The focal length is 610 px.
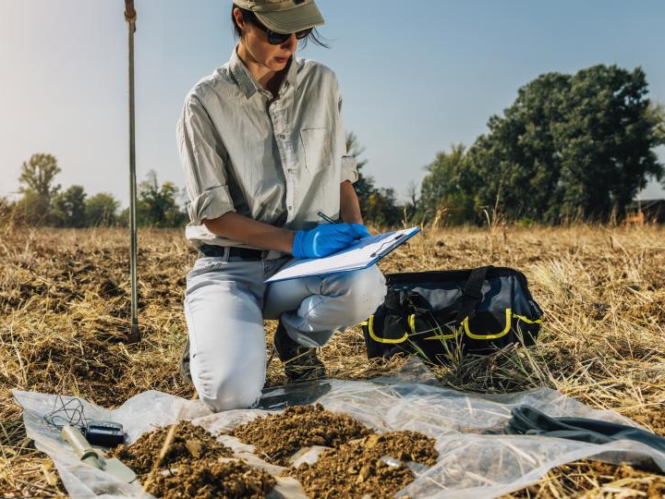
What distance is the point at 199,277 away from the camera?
8.69 feet

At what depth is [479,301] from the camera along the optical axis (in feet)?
9.22

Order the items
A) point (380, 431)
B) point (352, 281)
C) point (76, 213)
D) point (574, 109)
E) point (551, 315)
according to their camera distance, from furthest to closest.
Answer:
1. point (574, 109)
2. point (76, 213)
3. point (551, 315)
4. point (352, 281)
5. point (380, 431)

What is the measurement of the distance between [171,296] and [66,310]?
2.34 ft

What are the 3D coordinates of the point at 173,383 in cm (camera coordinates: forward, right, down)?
(280, -74, 62)

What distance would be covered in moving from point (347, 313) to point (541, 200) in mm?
29319

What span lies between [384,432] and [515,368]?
41.0 inches

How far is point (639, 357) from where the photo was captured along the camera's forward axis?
9.30 feet

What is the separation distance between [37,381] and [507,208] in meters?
29.4

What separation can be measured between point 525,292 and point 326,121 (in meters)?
1.19

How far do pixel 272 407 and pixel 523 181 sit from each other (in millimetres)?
30406

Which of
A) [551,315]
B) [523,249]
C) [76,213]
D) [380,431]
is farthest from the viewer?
[76,213]

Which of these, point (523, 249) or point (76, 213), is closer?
point (523, 249)

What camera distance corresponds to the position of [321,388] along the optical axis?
7.92 feet

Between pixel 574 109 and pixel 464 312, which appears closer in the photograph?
pixel 464 312

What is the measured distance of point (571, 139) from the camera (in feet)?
97.9

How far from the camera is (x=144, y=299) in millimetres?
4149

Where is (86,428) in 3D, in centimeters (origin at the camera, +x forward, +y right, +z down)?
(201, -82, 60)

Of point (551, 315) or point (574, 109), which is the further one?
point (574, 109)

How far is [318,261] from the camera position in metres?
2.34

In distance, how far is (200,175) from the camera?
2573 mm

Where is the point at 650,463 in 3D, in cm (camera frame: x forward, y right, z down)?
(154, 77, 52)

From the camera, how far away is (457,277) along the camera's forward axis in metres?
2.96
